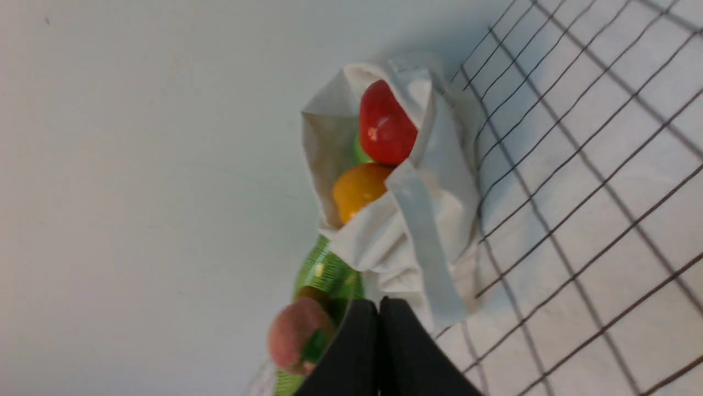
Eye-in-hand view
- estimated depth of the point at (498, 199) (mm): 420
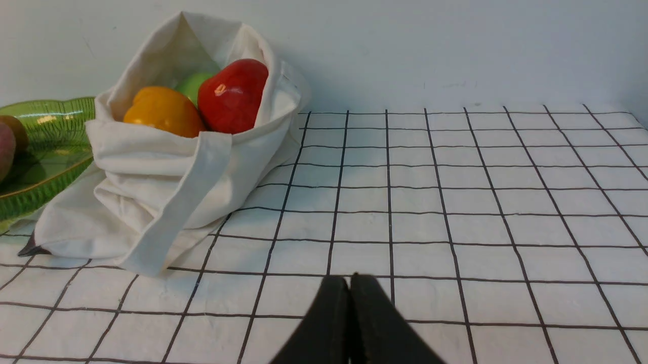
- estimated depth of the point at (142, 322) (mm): 303
